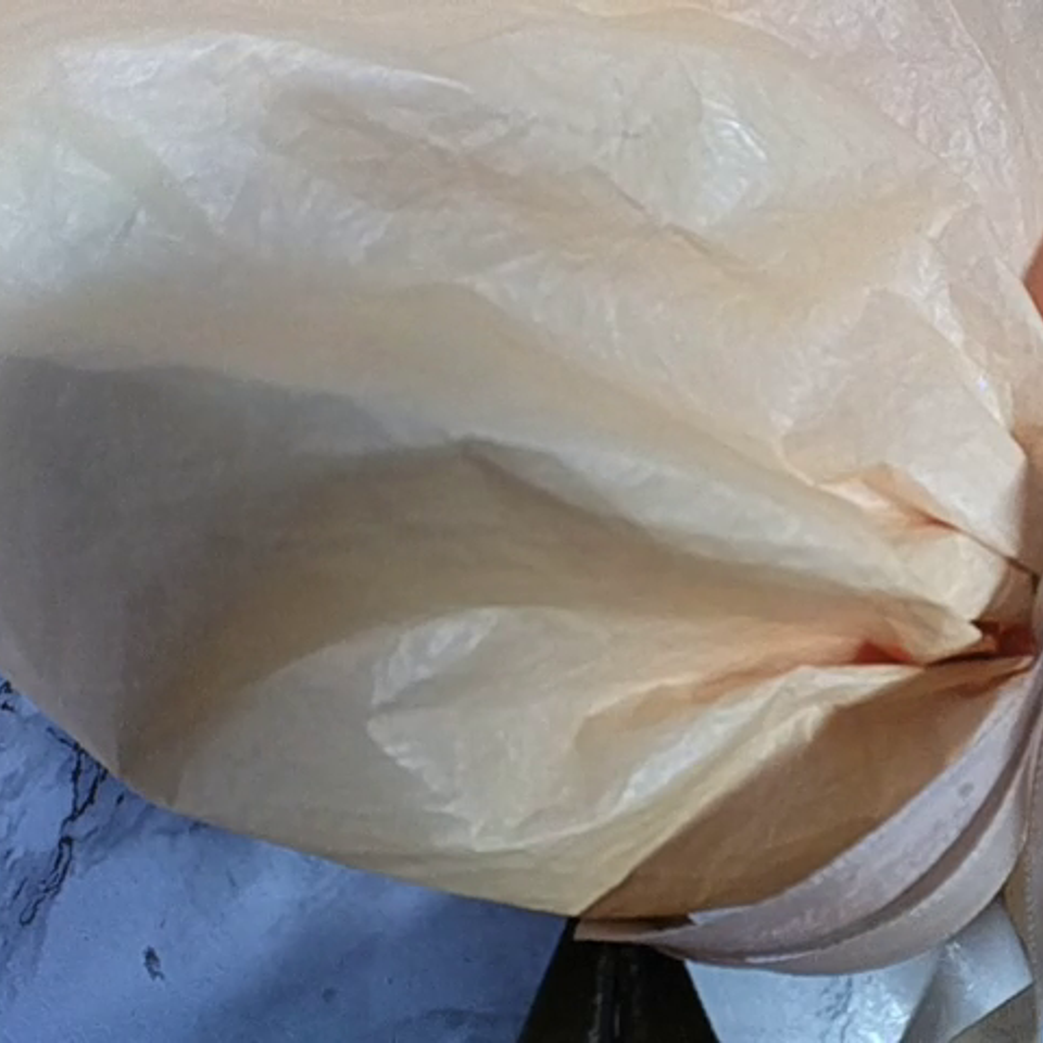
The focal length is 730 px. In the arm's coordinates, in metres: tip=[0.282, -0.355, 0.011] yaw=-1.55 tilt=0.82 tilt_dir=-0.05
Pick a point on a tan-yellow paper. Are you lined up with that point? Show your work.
Tan-yellow paper: pixel (489, 444)
Going straight down, the gripper lands at: (616, 913)
Offset right in the picture ~ -0.012 m
Offset up in the picture ~ 0.039 m
Picture right, in the arm's axes = (cos(yaw), sin(yaw)) = (cos(-1.55), sin(-1.55)) = (0.021, -1.000)
Picture up, in the arm's axes = (-sin(yaw), cos(yaw)) = (1.000, 0.021)
Move = offset right * picture right + offset up * picture up = -0.012 * (0.021, -1.000) + 0.039 * (1.000, 0.021) = (0.039, 0.013) m
Goal = tip + move = (0.282, -0.355) + (0.039, 0.013) = (0.321, -0.342) m
Length of the move = sqrt(0.039**2 + 0.013**2) = 0.041 m
Lined up (within 0.02 m)? 0.041 >= 0.02, so no
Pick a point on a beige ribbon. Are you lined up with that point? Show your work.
Beige ribbon: pixel (1015, 815)
Going straight down, the gripper lands at: (616, 913)
Offset right in the picture ~ 0.039 m
Offset up in the picture ~ 0.011 m
Picture right, in the arm's axes = (cos(yaw), sin(yaw)) = (cos(-1.55), sin(-1.55)) = (0.021, -1.000)
Picture up, in the arm's axes = (-sin(yaw), cos(yaw)) = (1.000, 0.021)
Move = offset right * picture right + offset up * picture up = 0.039 * (0.021, -1.000) + 0.011 * (1.000, 0.021) = (0.012, -0.039) m
Goal = tip + move = (0.282, -0.355) + (0.012, -0.039) = (0.294, -0.394) m
Length of the move = sqrt(0.012**2 + (-0.039)**2) = 0.041 m
Lined up (within 0.02 m)? 0.041 >= 0.02, so no
